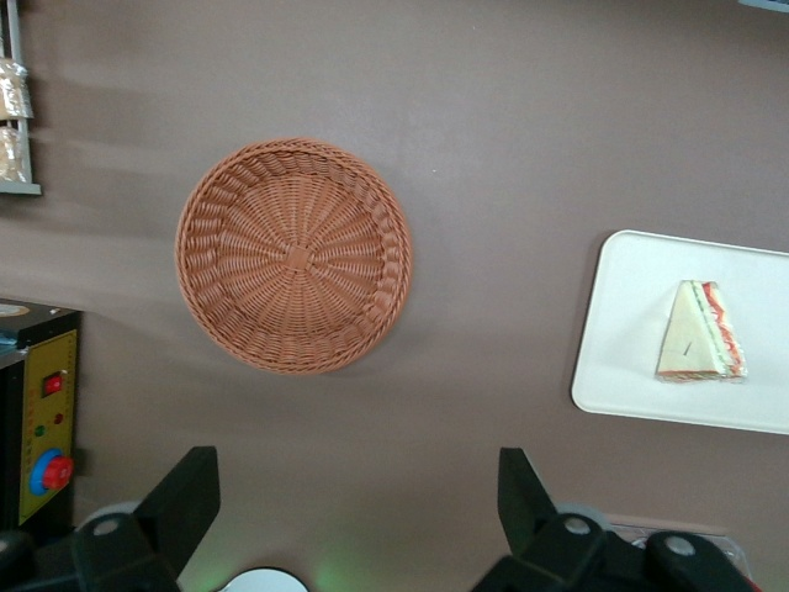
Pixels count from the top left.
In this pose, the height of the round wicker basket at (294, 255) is 57 mm.
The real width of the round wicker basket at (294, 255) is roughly 288 mm.
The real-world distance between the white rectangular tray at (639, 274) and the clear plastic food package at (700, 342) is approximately 118 mm.
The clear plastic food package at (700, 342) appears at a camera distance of 628 mm.
